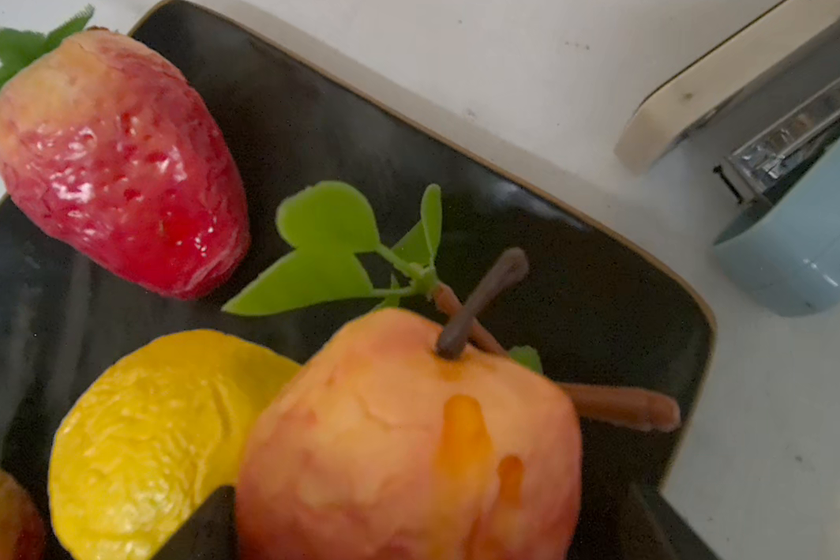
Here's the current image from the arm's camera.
In the wrist view, how should the gripper be shifted to sit in line with the reddish apple near [397, 449]? Use centimeters. Answer in a sentence.

Lining the jaws up with the reddish apple near [397, 449] requires a translation of 0.4 cm to the left and 2.8 cm up.

What side-to-side motion aligns the claw with the dark plate near [314, 121]? Use centimeters. Answer in a sentence.

The TCP must translate sideways to align with the dark plate near [314, 121], by 3.5 cm to the left.

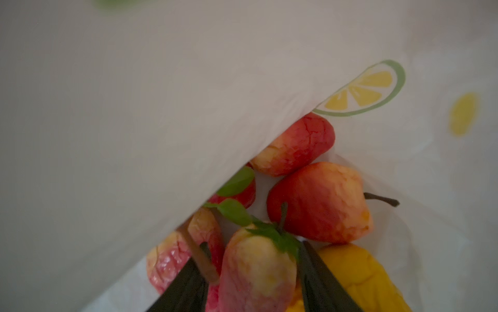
In the wrist view, how should the gripper be shifted to sit in line with the pale red-yellow fruit near [256, 272]? Use centimeters. Answer in a sentence.

Lining the jaws up with the pale red-yellow fruit near [256, 272] requires a translation of 0.2 cm to the right and 1.2 cm down.

